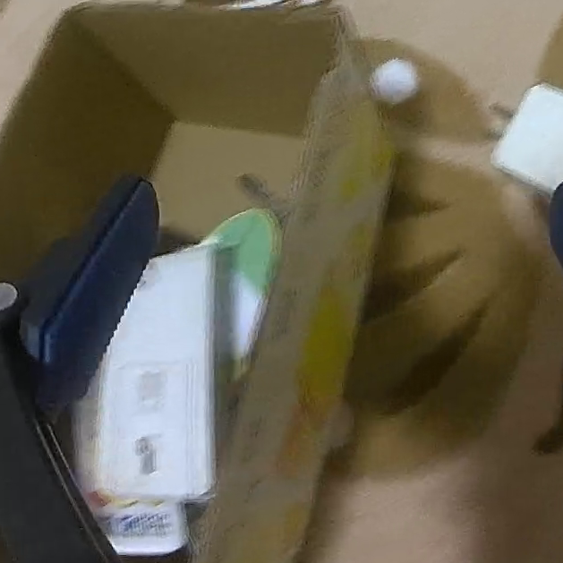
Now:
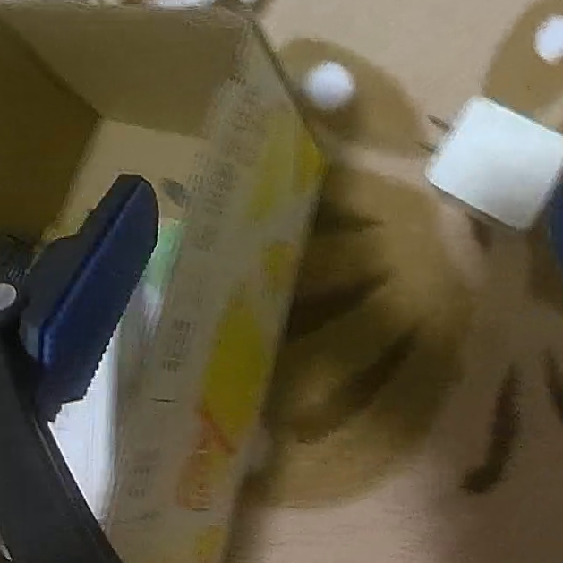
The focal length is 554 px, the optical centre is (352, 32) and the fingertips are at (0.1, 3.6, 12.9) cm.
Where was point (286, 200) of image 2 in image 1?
[367, 186]
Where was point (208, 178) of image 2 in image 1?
[311, 162]
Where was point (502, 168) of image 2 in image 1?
[562, 150]
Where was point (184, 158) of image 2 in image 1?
[264, 153]
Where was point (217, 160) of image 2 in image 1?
[318, 145]
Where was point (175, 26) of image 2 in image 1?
[263, 24]
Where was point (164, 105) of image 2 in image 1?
[245, 102]
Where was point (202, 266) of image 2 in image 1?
[304, 245]
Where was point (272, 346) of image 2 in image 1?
[353, 325]
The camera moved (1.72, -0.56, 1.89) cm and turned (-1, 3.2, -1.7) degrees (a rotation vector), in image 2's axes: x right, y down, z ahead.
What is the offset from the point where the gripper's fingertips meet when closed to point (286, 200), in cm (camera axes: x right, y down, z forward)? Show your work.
Match in image 1: (367, 186)
Lens distortion: small
Corrected for the turn = (367, 186) rotated by (1, -3.2, 1.7) degrees = (332, 176)
Disparity in x = 332 − 286 = 46 px
Pixels from centre = 332 − 352 = -20 px
Depth = (focal length × move right − pixels from centre × move ahead) / disparity = (554 × 1.72 − (-20) × 1.89) / 46 = (952.88 − (-37.8)) / 46 = 990.68 / 46 = 21.5 cm
Right of the camera ≈ -2.7 cm
Down from the camera ≈ 6.7 cm
From the fingertips = (right, down, depth) − fingertips = (-2.7, 6.7, 21.5) − (0.1, 3.6, 12.9) = (-2.8, 3.1, 8.6) cm
Would closing now pinch that exact spot? no
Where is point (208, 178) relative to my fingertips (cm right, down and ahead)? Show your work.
Match in image 1: (311, 162)
Lens distortion: too large to triangulate
Estimated depth ≈ 14.3 cm
Right of the camera ≈ -3.9 cm
Down from the camera ≈ 4.0 cm
From the fingertips = (right, down, depth) − fingertips = (-3.9, 4.0, 14.3) − (0.1, 3.6, 12.9) = (-4.0, 0.4, 1.4) cm
Would closing now pinch that exact spot? maybe
